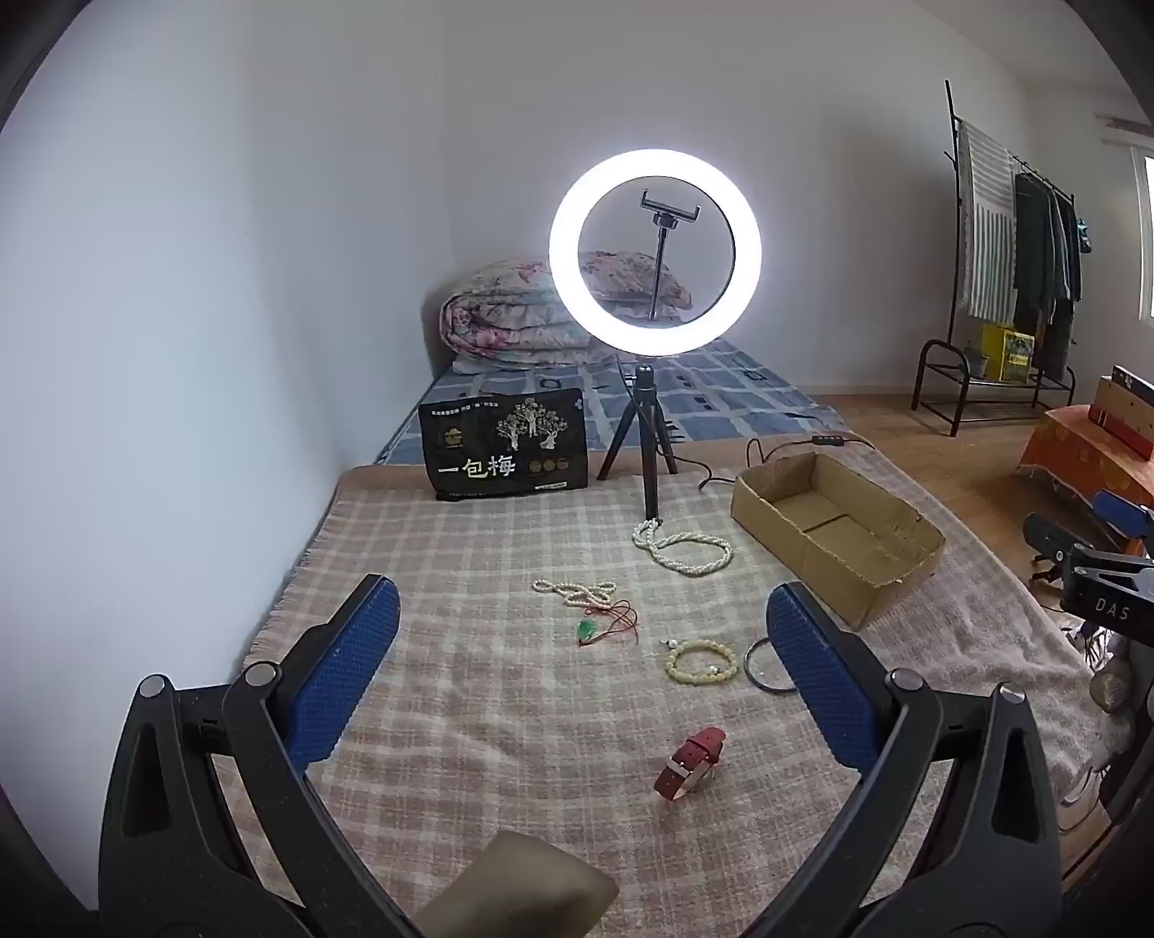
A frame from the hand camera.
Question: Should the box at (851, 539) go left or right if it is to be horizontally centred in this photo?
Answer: left

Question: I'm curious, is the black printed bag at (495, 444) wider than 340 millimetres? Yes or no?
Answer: No

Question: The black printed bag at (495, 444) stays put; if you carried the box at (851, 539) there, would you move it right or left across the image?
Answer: left

